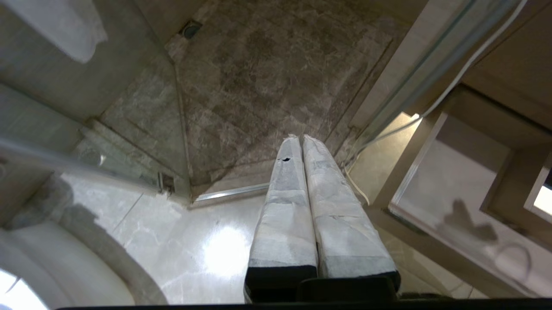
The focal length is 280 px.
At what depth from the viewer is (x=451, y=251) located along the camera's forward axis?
604 millimetres

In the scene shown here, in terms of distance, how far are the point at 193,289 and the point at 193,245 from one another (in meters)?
0.151

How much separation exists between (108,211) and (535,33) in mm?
1296

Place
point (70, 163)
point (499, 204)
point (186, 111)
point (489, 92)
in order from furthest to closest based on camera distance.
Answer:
point (186, 111) → point (499, 204) → point (489, 92) → point (70, 163)

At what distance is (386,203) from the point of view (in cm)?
66.4

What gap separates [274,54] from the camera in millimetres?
1199

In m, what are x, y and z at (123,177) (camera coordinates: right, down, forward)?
(-0.303, 0.033, 0.556)

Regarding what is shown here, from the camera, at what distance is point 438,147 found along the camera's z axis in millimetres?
834

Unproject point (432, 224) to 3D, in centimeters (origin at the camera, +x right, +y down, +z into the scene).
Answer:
(44.3, 18.1, 78.9)

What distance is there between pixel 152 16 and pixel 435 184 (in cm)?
115.9

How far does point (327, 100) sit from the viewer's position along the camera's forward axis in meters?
1.144

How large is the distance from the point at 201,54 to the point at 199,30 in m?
0.123

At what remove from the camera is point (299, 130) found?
1.100 meters

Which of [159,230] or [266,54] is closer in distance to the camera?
[159,230]

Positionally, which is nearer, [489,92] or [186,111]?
[489,92]

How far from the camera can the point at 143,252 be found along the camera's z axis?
1016 mm

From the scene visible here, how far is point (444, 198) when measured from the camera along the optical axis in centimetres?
80.4

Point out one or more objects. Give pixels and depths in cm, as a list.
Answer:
- drawer (457,190): 80.7 cm
